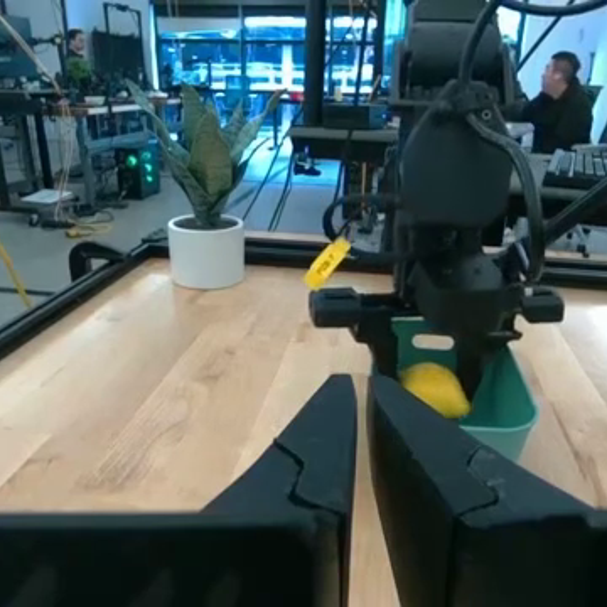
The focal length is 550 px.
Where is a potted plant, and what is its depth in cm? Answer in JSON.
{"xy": [206, 166], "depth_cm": 63.2}
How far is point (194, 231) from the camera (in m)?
0.65
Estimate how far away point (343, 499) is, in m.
0.06
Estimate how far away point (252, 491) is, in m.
0.06
